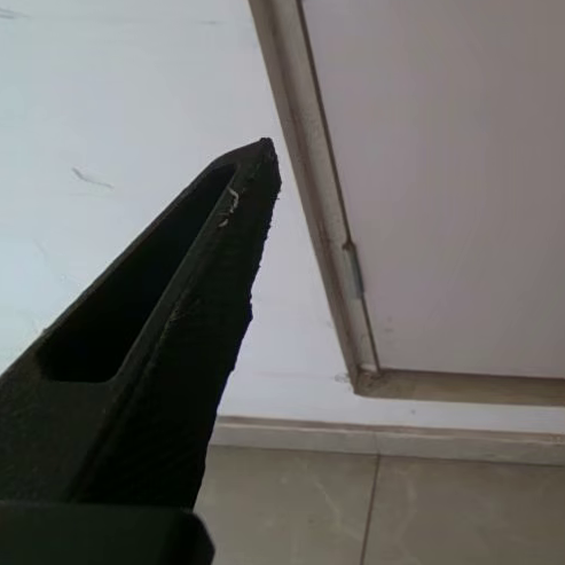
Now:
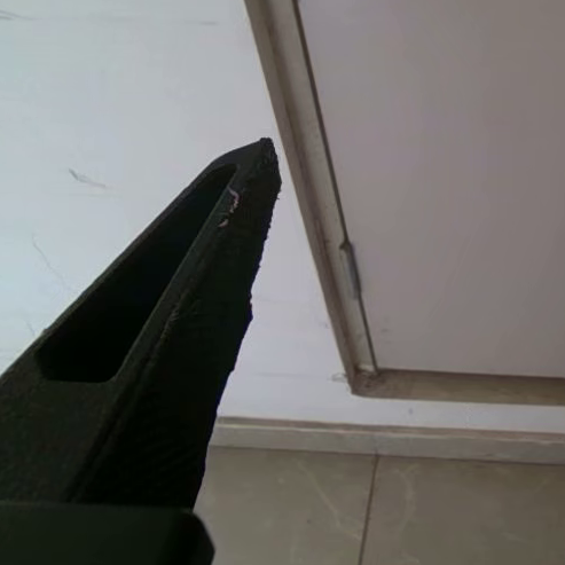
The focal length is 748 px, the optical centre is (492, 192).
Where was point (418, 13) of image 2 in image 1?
[422, 13]
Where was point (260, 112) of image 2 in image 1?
[263, 113]
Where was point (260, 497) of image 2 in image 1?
[262, 497]
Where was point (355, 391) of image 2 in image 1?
[358, 391]
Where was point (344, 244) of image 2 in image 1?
[347, 244]
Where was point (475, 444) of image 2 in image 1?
[476, 444]
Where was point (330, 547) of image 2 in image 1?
[332, 546]
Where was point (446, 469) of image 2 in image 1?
[448, 469]
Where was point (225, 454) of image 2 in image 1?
[226, 453]
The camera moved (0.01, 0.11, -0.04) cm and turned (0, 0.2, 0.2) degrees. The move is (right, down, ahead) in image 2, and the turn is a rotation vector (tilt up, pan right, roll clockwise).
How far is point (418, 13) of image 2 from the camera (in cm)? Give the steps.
Match in image 1: (422, 13)
Lens distortion: small
Corrected for the turn = (422, 13) rotated by (0, -0.2, -0.2) degrees = (419, 13)
Parallax in x = 419 - 418 = 1 px, too small to triangulate
Depth by eye ≈ 65.5 cm
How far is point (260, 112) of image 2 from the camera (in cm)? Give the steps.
Match in image 1: (263, 113)
Lens distortion: small
Corrected for the turn = (263, 113) rotated by (0, -0.2, -0.2) degrees = (260, 114)
Parallax in y = 114 - 112 = 2 px, too small to triangulate
Depth by eye ≈ 70.9 cm
